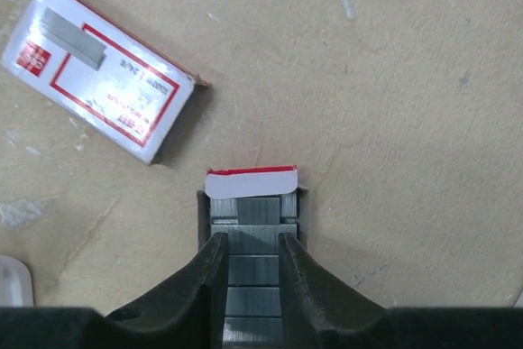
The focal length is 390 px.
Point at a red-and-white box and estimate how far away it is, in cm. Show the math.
Position in the image: (76, 56)
Edge pixels: (21, 19), (174, 121)
Size in the image = √((174 - 21)² + (121 - 19)²) = 184 px
Physical size ≈ 6.9 cm
Depth = focal length × physical size / size in the image = 390 × 6.9 / 184 = 14.6 cm
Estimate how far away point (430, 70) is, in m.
0.152
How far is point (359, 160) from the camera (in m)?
0.158
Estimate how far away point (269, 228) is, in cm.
15.3
